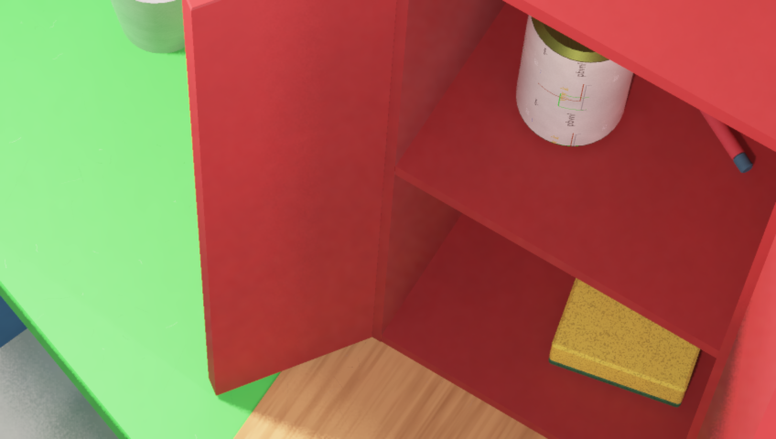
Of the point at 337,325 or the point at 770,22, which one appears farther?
the point at 337,325

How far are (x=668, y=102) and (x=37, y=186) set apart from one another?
1.661ft

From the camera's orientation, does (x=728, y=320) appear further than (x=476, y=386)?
No

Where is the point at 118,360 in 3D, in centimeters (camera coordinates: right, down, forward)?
(-18.4, 9.7, 202.8)

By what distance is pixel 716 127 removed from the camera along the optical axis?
1.778m

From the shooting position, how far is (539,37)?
1676 millimetres

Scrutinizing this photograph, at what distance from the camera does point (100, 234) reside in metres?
2.065

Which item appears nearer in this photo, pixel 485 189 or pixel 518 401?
pixel 485 189

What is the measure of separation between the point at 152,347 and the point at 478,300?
0.226 metres

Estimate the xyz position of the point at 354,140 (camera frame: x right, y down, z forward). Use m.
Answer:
(-0.019, -0.046, 1.721)

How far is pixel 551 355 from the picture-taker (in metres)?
2.009

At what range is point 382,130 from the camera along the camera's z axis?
67.88 inches

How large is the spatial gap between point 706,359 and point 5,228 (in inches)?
19.42

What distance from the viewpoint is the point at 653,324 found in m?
2.000

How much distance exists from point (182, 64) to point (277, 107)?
0.491 m

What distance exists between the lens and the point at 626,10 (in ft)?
4.918

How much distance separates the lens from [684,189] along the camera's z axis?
69.65 inches
